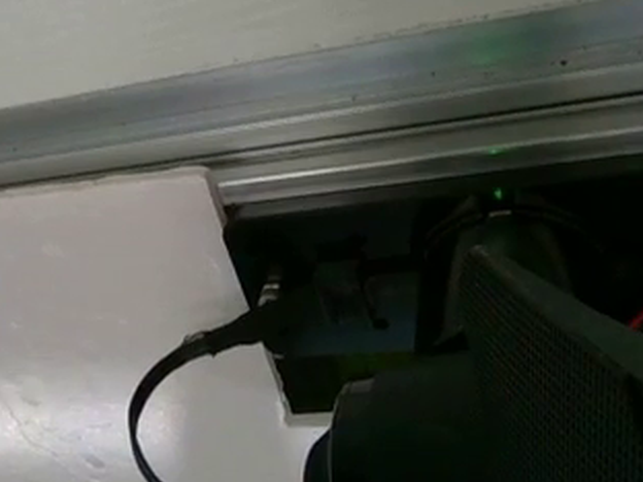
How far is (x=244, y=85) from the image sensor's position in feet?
0.882

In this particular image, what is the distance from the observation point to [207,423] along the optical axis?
1.217 feet

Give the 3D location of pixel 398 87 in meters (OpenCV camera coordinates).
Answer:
(0.025, -0.051, 0.266)

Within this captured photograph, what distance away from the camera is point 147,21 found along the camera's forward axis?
0.257m

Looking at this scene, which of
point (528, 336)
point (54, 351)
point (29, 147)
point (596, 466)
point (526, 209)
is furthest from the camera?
point (54, 351)

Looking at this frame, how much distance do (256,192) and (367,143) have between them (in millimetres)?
45

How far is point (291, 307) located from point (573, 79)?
0.444 feet

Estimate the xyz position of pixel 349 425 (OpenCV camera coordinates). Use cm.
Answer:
(0.6, 4.1, 18.8)

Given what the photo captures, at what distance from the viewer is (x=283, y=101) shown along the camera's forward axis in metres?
0.273

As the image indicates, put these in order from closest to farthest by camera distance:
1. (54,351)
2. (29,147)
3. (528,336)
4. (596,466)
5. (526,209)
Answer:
(596,466), (528,336), (526,209), (29,147), (54,351)

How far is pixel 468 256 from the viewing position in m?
0.149

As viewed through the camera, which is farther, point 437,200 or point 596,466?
point 437,200

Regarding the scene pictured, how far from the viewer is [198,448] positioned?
0.384 meters

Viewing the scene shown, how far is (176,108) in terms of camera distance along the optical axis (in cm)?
27.8

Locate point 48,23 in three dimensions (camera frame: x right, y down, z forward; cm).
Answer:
(-9.3, -7.4, 26.2)

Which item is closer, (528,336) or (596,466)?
(596,466)

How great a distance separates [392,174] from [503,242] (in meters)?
0.050

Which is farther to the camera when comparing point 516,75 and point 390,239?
point 390,239

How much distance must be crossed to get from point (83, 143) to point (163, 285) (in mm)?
67

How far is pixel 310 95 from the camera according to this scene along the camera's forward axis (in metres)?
0.271

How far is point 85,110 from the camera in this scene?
0.283m

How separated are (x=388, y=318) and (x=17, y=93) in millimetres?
161

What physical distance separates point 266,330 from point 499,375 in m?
0.189
